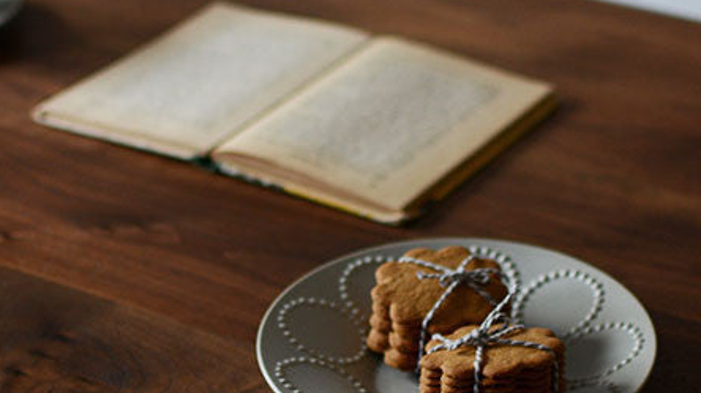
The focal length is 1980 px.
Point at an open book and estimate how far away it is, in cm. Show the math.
Location: (308, 108)
Endpoints: (43, 103), (540, 117)
Size in the image = sqrt((540 - 43)**2 + (117 - 103)**2) = 497 px
Physical size ~ 31.2 cm
Distance = focal length * physical size / size in the image = 1980 * 31.2 / 497 = 124.3 cm
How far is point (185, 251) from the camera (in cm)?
111.9
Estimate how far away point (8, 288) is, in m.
1.096
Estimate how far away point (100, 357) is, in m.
1.045
